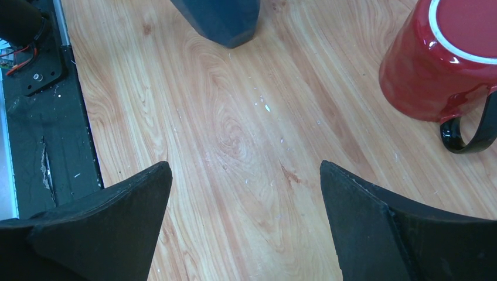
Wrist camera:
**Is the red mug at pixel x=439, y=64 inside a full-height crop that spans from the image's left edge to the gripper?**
No.

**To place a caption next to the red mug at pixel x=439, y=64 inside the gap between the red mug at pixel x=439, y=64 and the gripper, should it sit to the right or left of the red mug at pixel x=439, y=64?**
Left.

